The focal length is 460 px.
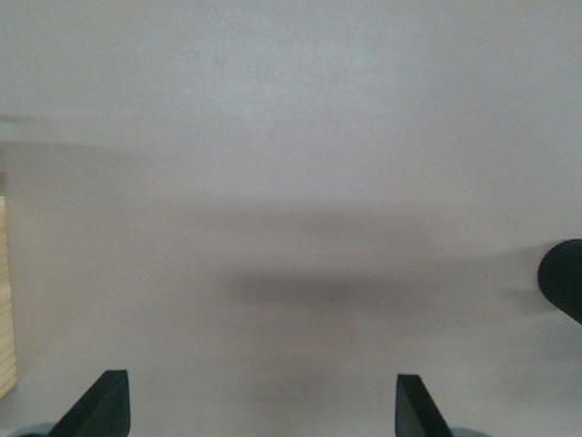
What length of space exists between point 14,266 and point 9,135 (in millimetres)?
164

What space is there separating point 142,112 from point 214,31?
5.00 inches

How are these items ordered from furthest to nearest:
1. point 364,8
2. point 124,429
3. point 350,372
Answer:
1. point 350,372
2. point 364,8
3. point 124,429

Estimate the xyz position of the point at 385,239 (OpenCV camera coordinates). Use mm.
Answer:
(118, 26, 568)

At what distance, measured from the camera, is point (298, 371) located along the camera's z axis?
0.605 meters

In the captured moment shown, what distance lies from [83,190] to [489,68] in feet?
1.673

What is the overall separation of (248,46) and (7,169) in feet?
1.085

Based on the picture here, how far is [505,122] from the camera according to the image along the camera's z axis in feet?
1.767

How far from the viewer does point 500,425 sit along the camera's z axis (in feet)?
2.029

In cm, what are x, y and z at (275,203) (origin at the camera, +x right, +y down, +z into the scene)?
(-1.9, -1.8, 56.1)

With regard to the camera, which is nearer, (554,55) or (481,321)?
(554,55)

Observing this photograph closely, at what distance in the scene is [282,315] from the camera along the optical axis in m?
0.590

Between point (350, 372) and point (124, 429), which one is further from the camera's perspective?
point (350, 372)

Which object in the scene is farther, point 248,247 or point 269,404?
point 269,404

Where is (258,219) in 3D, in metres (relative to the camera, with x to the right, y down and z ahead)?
(-0.040, 0.001, 0.565)

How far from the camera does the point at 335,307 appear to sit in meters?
0.587

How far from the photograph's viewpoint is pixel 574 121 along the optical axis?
1.764 ft

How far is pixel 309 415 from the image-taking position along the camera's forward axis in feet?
2.029

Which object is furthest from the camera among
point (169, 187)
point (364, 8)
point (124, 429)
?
point (169, 187)

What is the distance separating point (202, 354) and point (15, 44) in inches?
17.31

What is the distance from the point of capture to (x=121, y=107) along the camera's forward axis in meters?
0.540

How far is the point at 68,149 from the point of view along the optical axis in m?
0.551

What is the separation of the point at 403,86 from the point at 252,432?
496mm
